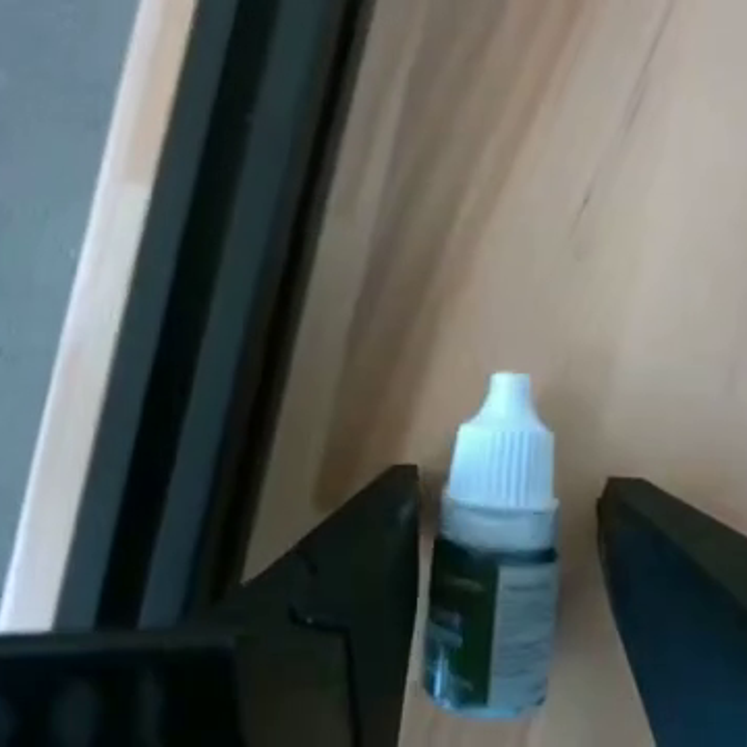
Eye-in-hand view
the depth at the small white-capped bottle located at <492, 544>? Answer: 9.0cm from the camera.
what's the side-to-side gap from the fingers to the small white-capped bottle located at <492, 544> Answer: 0.5cm left or so.
